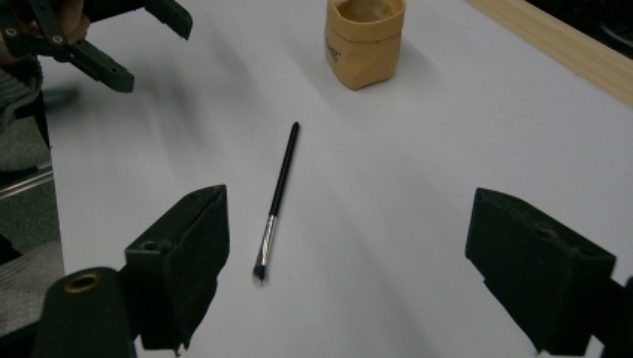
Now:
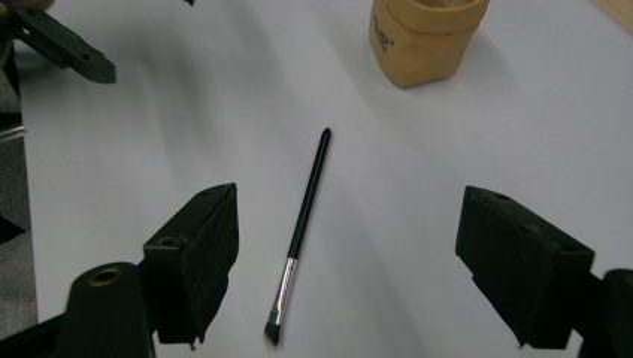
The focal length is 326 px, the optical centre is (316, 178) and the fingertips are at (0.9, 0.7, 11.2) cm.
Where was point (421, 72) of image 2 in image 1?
[365, 74]
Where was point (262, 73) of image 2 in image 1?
[241, 89]
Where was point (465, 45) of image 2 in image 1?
[396, 50]
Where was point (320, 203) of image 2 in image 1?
[291, 186]
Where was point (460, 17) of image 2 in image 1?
[384, 27]
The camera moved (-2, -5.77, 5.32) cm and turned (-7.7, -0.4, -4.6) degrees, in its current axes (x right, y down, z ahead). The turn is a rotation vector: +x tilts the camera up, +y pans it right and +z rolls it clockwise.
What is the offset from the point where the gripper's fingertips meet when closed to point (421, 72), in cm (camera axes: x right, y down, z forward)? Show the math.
In image 1: (365, 74)
Lens distortion: small
Without the rotation = (365, 74) rotated by (7.7, 0.4, 4.6) degrees = (380, 28)
Parallax in y = 28 - 72 = -44 px
Pixels from centre = 28 - 178 = -150 px
Depth = (focal length * move down - pixels from centre * move ahead) / parallax = (326 * (-5.77) - (-150) * 5.32) / (-44) = (-1881.02 - (-798)) / (-44) = -1083.02 / (-44) = 24.6 cm
Right of the camera ~ 8.0 cm
Down from the camera ~ -8.1 cm
From the fingertips = (right, down, depth) - fingertips = (8.0, -8.1, 24.6) - (0.9, 0.7, 11.2) = (7.1, -8.8, 13.4) cm
Would closing now pinch that exact spot? no
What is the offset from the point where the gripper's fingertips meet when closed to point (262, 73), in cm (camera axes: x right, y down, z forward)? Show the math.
In image 1: (241, 89)
Lens distortion: small
Without the rotation = (241, 89) rotated by (7.7, 0.4, 4.6) degrees = (249, 34)
Parallax in y = 34 - 73 = -39 px
Pixels from centre = 34 - 178 = -144 px
Depth = (focal length * move down - pixels from centre * move ahead) / parallax = (326 * (-5.77) - (-144) * 5.32) / (-39) = (-1881.02 - (-766.08)) / (-39) = -1114.94 / (-39) = 28.6 cm
Right of the camera = (x - centre x) * depth / focal length = (262 - 316) * 28.6 / 326 = -4.7 cm
Down from the camera = (y - centre y) * depth / focal length = (73 - 178) * 28.6 / 326 = -9.2 cm
From the fingertips = (right, down, depth) - fingertips = (-4.7, -9.2, 28.6) - (0.9, 0.7, 11.2) = (-5.6, -9.9, 17.4) cm
Would closing now pinch that exact spot? no
